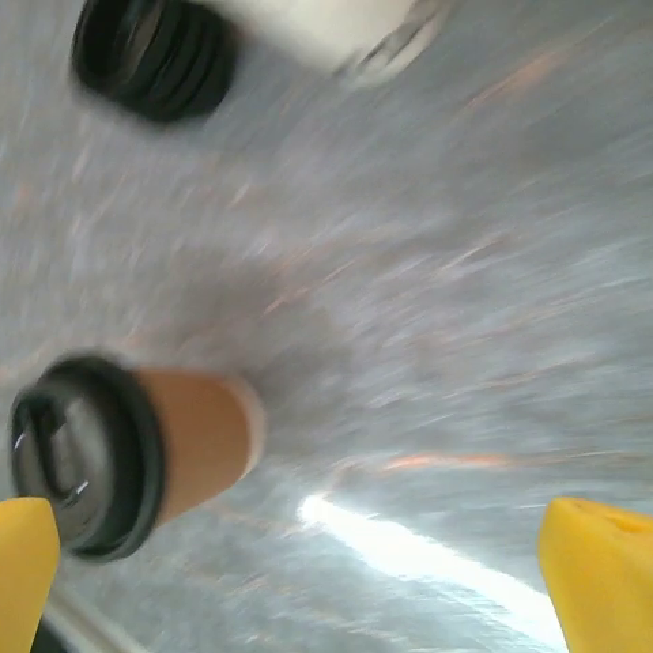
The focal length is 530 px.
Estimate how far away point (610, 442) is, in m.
0.204
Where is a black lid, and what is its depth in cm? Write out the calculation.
Location: (86, 427)
Endpoints: (87, 355), (87, 558)
Apparent size = 558 - 355 = 203 px
Physical size ≈ 8.4 cm
Depth = focal length * physical size / apparent size = 530 * 8.4 / 203 = 21.9 cm
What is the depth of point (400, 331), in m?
0.252
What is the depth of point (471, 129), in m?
0.238
